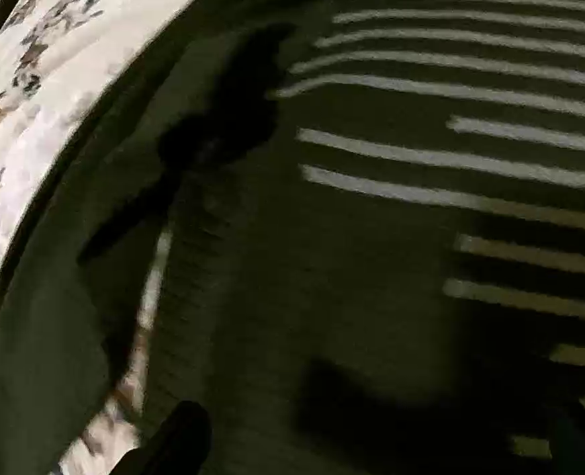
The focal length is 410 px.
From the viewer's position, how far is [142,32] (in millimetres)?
310

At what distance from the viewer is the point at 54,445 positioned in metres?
0.235

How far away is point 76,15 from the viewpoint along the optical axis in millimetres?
393

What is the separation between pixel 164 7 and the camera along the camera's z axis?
1.014ft

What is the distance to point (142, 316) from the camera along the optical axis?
0.228 metres

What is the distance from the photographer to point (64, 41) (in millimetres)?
382

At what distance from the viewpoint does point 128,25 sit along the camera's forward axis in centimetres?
32.5

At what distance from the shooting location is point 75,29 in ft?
1.240
